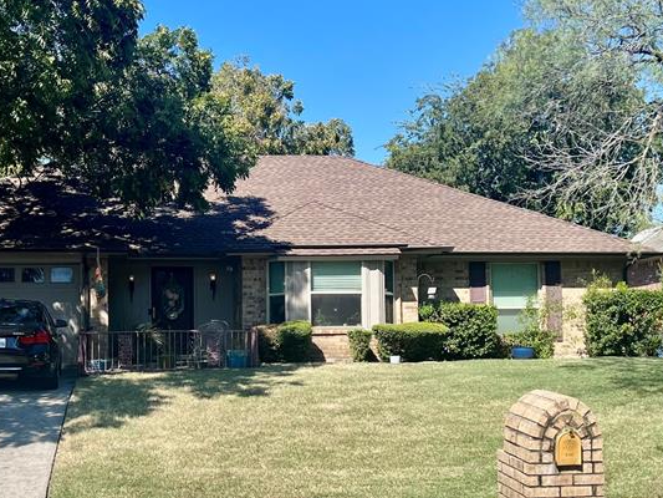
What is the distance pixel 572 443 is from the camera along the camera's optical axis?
6.29 meters

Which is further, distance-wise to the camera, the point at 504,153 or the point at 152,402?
the point at 504,153

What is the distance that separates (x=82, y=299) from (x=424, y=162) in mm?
19927

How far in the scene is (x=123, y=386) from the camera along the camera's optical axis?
14143 mm

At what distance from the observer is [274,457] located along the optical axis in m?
9.89

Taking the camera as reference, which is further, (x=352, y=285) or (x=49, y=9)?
(x=352, y=285)

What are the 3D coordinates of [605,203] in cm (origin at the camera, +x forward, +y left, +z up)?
(1194, -369, 62)

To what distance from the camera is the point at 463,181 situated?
34.2m

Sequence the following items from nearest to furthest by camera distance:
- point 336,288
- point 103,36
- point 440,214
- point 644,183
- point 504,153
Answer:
1. point 644,183
2. point 103,36
3. point 336,288
4. point 440,214
5. point 504,153

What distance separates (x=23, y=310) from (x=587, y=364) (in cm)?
1089

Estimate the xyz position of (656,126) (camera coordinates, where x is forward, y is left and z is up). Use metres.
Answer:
(11.05, -4.03, 1.54)

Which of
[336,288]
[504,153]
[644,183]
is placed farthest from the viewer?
[504,153]

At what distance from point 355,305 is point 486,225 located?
4796mm

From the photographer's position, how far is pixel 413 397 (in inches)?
530

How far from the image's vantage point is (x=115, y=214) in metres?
20.0

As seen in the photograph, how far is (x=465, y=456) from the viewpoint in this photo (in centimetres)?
1029

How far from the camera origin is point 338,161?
25768 millimetres

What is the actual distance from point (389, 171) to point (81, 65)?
524 inches

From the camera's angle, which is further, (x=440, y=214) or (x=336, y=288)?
(x=440, y=214)

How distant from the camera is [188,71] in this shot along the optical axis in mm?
15938

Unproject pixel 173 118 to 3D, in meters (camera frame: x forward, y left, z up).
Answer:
(15.42, 2.93, 2.41)

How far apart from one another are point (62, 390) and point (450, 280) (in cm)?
1018

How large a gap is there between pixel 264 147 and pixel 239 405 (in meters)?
30.4
